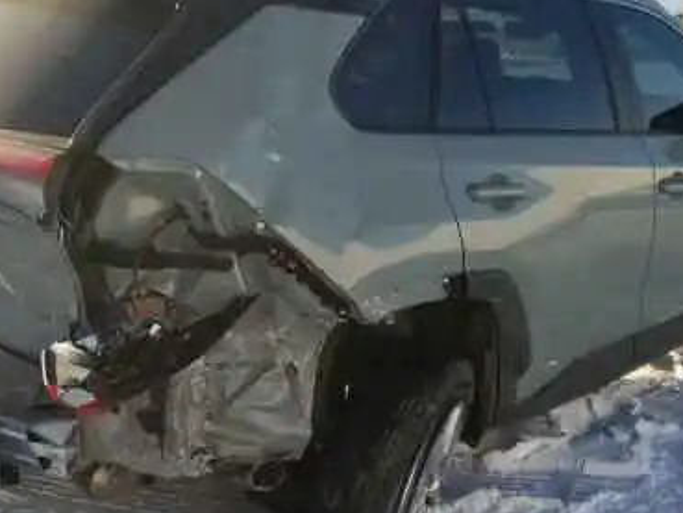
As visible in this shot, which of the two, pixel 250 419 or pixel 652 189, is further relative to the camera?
pixel 652 189

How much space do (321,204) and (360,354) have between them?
65 cm

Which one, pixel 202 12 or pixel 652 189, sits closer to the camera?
pixel 202 12

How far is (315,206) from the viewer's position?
2.80 metres

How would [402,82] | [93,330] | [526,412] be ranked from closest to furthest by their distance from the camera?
[93,330]
[402,82]
[526,412]

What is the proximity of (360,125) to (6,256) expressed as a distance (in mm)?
1015

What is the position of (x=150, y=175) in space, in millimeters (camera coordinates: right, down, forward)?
(-458, -196, 2539)

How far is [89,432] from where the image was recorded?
257 centimetres

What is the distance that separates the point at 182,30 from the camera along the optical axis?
264 centimetres

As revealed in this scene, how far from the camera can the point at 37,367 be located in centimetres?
261

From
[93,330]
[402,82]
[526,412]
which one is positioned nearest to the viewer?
[93,330]

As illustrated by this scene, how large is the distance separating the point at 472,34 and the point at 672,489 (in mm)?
1941

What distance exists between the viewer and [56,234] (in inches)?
97.7

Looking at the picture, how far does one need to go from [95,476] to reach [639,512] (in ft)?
7.04

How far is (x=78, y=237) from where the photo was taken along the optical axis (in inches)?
98.6

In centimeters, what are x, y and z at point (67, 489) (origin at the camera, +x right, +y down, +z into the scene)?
(-96, 82, 373)

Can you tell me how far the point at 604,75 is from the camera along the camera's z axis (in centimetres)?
398

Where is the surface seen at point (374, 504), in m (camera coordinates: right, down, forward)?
(0.10, 0.73, 3.15)

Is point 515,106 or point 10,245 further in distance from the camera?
point 515,106

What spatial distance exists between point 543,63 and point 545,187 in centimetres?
49

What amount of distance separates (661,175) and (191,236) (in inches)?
87.7

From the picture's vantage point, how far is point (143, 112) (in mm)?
2524

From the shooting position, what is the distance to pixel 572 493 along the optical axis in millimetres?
4043
